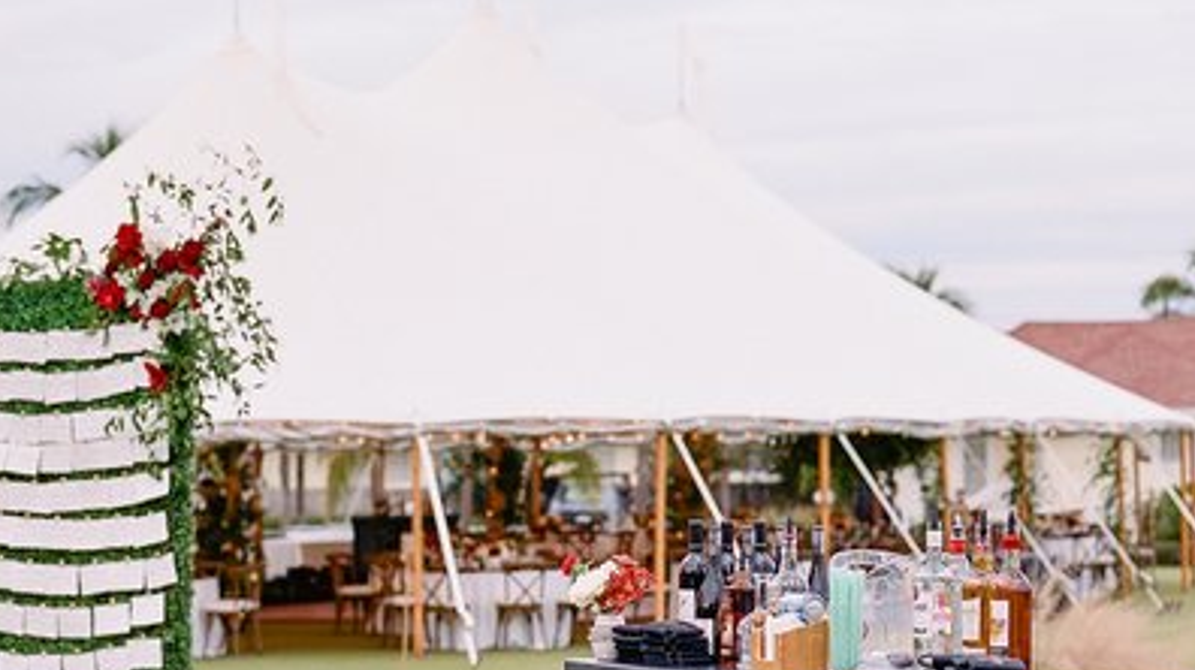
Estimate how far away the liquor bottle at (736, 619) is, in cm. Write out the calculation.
Edges: (741, 570), (728, 669)
Actual size: about 21.2 cm
Size in the image = sqrt((741 - 728)^2 + (669 - 570)^2) = 100 px
Focal length: about 3180 px
Depth = focal length * actual size / size in the image = 3180 * 21.2 / 100 = 674.2 cm
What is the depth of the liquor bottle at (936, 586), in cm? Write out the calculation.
Edges: (940, 529), (933, 656)
Actual size: about 23.7 cm
Size in the image = sqrt((940 - 933)^2 + (656 - 529)^2) = 127 px
Depth = focal length * actual size / size in the image = 3180 * 23.7 / 127 = 593.4 cm
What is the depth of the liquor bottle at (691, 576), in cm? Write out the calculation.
Edges: (702, 523), (707, 646)
Actual size: about 26.9 cm
Size in the image = sqrt((707 - 702)^2 + (646 - 523)^2) = 123 px
Depth = focal length * actual size / size in the image = 3180 * 26.9 / 123 = 695.5 cm
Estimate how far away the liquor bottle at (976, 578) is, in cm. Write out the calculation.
Edges: (978, 507), (978, 649)
Actual size: about 26.6 cm
Size in the image = 649 - 507 = 142 px
Depth = focal length * actual size / size in the image = 3180 * 26.6 / 142 = 595.7 cm
